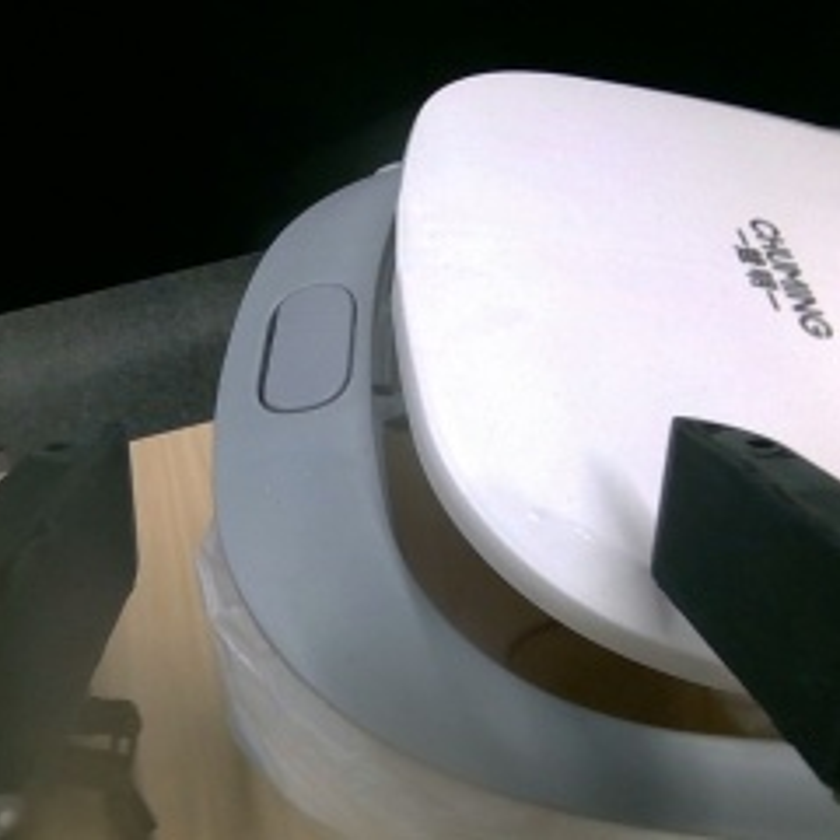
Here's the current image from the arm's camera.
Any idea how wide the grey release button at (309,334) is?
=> 2.0 centimeters.
